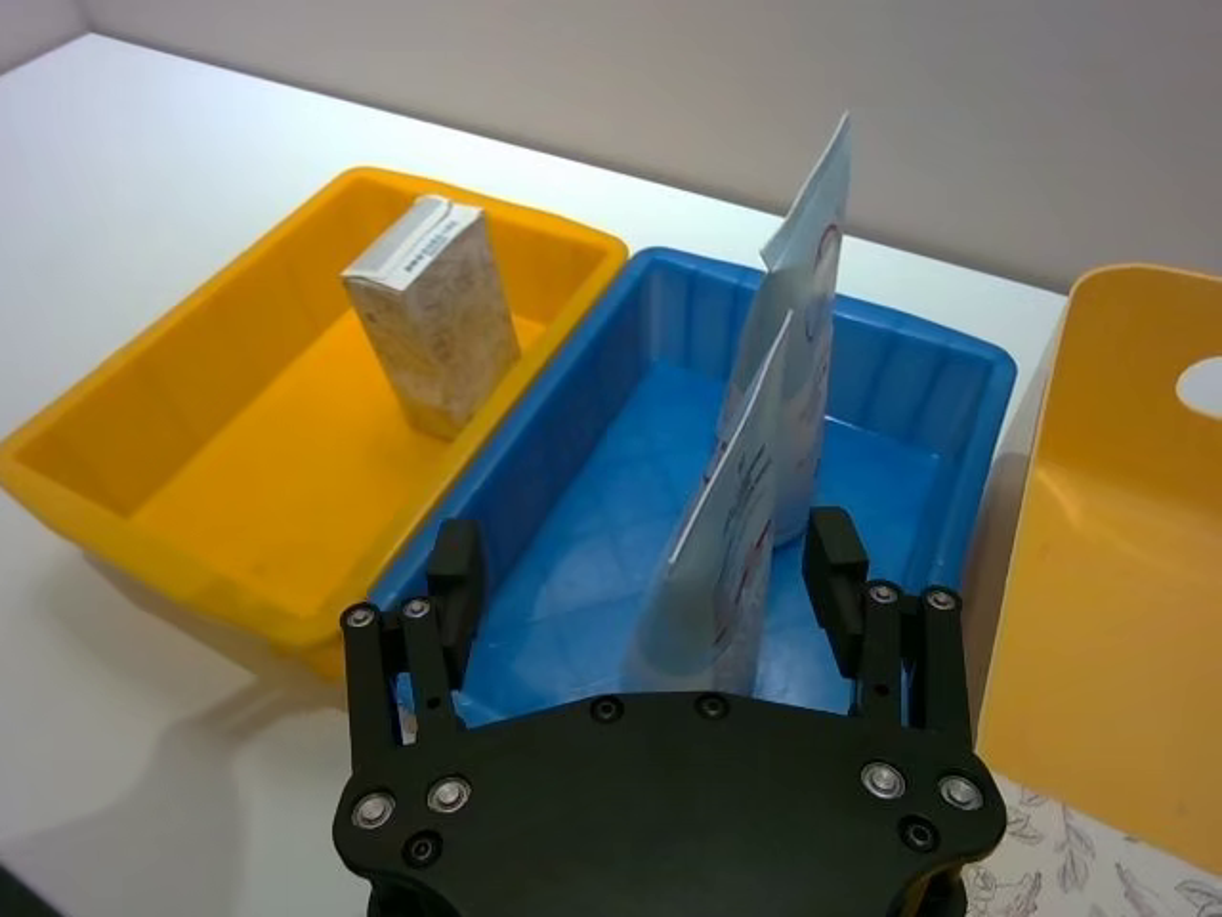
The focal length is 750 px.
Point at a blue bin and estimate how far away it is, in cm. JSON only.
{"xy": [573, 516], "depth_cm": 35.5}
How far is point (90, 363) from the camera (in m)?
0.443
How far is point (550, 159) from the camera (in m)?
0.535
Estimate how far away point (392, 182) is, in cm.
40.5
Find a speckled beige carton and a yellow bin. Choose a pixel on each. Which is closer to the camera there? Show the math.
Speckled beige carton: at (436, 316), depth ≈ 30.9 cm
Yellow bin: at (191, 478), depth ≈ 37.7 cm
Compare the depths: 30.9 < 37.7
Closer: speckled beige carton
